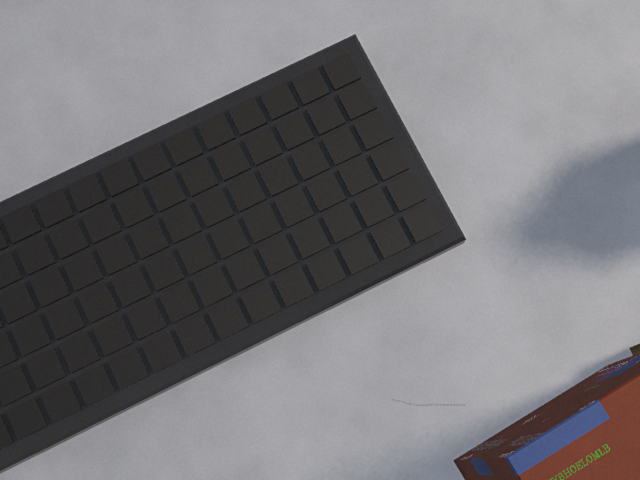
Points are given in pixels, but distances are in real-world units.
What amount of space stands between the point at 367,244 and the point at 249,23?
148mm

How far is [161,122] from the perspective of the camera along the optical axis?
602 millimetres

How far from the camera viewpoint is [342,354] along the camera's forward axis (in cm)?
57.5

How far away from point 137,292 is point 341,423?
127mm

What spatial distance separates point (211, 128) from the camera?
583mm

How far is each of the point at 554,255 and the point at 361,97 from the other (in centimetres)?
13.5

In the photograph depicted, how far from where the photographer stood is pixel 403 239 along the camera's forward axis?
571mm

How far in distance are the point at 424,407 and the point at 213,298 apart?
12.5cm

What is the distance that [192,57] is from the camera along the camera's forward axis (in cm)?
61.0

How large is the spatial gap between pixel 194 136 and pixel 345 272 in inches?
4.31

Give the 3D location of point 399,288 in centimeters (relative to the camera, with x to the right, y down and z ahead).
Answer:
(4.3, 2.6, 58.2)

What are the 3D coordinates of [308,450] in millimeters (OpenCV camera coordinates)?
(-6, 110, 565)

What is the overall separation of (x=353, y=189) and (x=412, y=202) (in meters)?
0.032

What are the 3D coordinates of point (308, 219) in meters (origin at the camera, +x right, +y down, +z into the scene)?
(-0.006, -0.011, 0.576)

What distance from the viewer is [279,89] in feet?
1.929

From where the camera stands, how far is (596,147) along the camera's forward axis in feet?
1.963

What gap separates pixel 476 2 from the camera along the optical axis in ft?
2.022

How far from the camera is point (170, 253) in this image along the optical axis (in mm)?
569
